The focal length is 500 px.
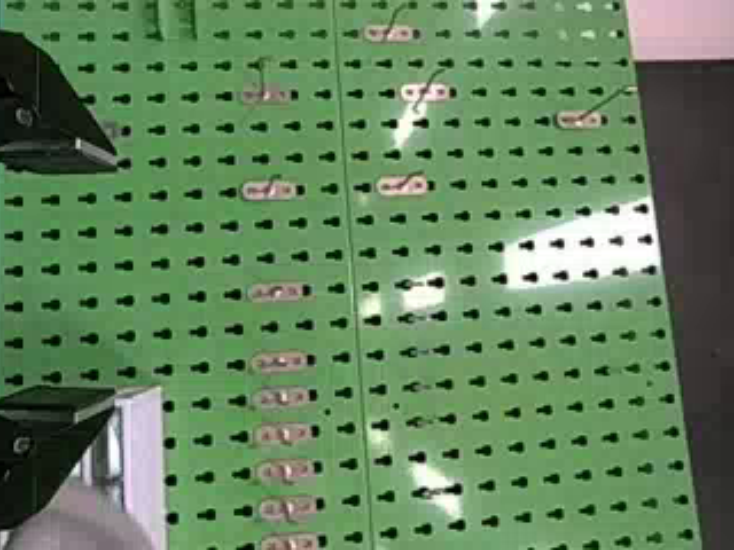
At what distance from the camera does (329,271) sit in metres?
0.718

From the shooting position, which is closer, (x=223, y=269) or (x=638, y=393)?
(x=223, y=269)

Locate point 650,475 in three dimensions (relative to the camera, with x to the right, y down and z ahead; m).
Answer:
(0.420, 0.299, 0.769)

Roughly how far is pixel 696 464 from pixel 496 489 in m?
0.382

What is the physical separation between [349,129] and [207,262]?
0.292m

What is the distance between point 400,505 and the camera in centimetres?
69.6

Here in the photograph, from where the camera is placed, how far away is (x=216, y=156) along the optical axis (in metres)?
0.710

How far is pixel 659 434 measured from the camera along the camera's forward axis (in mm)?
780

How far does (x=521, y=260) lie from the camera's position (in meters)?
0.774

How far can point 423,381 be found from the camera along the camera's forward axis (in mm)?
722

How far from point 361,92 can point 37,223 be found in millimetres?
510

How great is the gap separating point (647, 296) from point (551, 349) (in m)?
0.181

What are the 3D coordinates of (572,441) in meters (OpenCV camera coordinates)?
(0.302, 0.247, 0.758)

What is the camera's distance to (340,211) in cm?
73.2

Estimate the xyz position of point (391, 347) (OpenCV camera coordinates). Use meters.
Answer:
(0.033, 0.104, 0.721)

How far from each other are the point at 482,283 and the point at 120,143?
571mm

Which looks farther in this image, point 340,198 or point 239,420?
point 340,198

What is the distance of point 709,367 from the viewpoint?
2.891 feet

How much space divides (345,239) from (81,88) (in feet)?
1.461

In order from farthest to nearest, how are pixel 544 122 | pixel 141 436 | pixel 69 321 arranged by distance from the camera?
pixel 544 122, pixel 69 321, pixel 141 436

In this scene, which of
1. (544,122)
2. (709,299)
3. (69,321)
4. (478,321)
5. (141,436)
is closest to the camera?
(141,436)

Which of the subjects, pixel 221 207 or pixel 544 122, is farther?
pixel 544 122

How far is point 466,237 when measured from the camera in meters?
0.761
